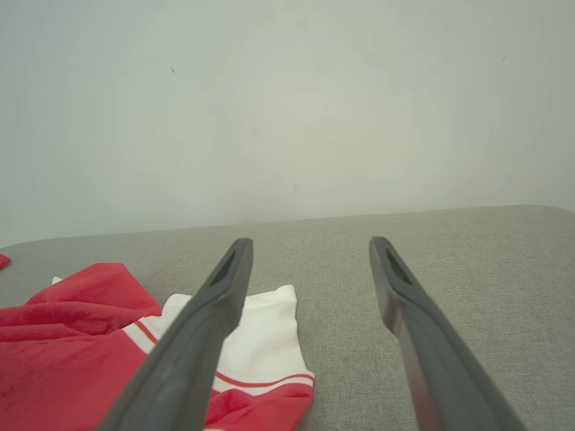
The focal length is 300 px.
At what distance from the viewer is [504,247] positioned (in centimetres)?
30.9

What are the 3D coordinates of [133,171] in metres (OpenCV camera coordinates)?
(-0.313, -0.090, 0.634)

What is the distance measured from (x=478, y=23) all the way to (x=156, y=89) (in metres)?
0.547

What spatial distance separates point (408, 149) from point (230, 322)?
1.665ft

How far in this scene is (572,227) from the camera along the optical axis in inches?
13.04

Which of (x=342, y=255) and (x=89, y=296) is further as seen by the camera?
(x=342, y=255)

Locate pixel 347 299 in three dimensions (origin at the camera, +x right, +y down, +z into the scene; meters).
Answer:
(0.057, 0.081, 0.278)

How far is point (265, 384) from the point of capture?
212 millimetres

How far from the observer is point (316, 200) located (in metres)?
0.591

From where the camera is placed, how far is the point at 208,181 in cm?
61.4

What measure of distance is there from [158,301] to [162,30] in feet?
1.454

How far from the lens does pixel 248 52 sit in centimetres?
49.3

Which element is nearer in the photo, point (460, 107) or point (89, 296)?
point (89, 296)

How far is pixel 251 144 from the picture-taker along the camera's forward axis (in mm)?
563

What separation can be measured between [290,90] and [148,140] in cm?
29.7

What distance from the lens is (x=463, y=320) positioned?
23.3 cm

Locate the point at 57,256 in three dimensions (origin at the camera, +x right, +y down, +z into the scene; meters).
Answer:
(-0.347, 0.062, 0.473)

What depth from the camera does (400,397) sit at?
0.635ft

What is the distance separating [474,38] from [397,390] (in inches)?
19.79

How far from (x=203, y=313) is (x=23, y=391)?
23.4 cm

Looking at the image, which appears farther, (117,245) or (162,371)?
(117,245)

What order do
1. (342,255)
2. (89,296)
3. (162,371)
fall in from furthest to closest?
(342,255) → (89,296) → (162,371)

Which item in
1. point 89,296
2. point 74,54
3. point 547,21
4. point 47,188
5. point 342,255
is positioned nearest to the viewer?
point 89,296
